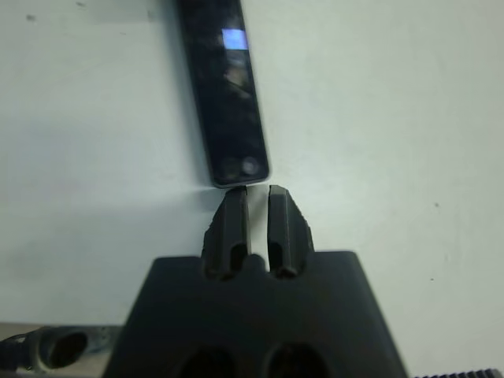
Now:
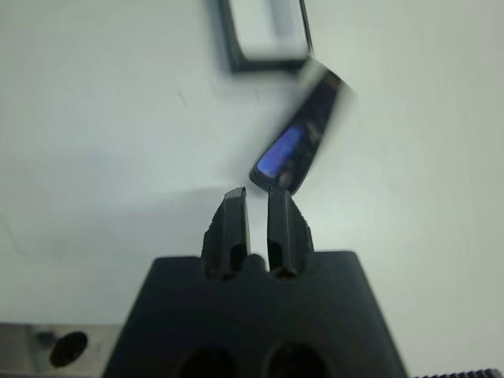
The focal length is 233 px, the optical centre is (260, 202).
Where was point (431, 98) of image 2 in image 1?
[400, 31]
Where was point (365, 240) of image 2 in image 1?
[313, 217]
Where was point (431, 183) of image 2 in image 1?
[397, 143]
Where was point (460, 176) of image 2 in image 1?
[433, 135]
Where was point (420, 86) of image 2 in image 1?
[387, 13]
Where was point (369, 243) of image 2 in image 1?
[318, 221]
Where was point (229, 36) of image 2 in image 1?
out of view
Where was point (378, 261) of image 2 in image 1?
[329, 244]
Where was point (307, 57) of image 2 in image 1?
out of view
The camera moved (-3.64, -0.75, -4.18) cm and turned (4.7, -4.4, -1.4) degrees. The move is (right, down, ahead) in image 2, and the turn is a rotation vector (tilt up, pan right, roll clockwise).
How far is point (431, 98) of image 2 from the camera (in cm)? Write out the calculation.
In image 1: (400, 31)
Lens distortion: small
Without the rotation = (400, 31) rotated by (-4.7, 4.4, 1.4) degrees = (421, 55)
Disparity in y = 55 − 98 = -43 px
Pixels from centre = 55 − 202 = -147 px
Depth = (focal length × move down − pixels from centre × move ahead) / disparity = (233 × (-0.75) − (-147) × (-4.18)) / (-43) = (-174.75 − 614.46) / (-43) = -789.21 / (-43) = 18.4 cm
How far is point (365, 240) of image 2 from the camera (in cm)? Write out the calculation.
In image 1: (313, 217)
Lens distortion: small
Without the rotation = (313, 217) rotated by (-4.7, 4.4, 1.4) degrees = (332, 238)
Disparity in x = 332 − 365 = -33 px
Pixels from centre = 332 − 260 = 72 px
Depth = (focal length × move right − pixels from centre × move ahead) / disparity = (233 × (-3.64) − 72 × (-4.18)) / (-33) = (-848.12 − (-300.96)) / (-33) = -547.16 / (-33) = 16.6 cm
